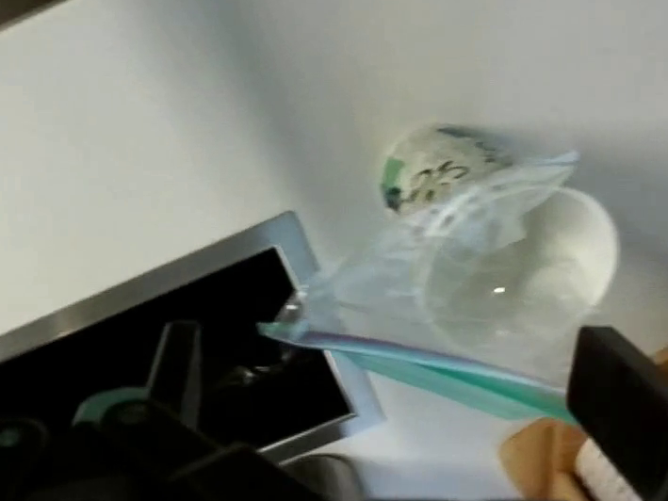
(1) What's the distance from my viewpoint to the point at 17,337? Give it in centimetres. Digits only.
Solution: 41.6
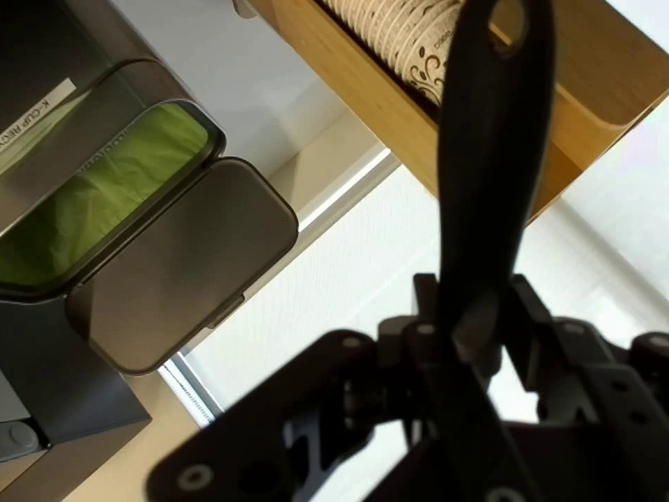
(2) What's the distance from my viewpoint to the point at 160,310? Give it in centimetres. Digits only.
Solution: 49.1
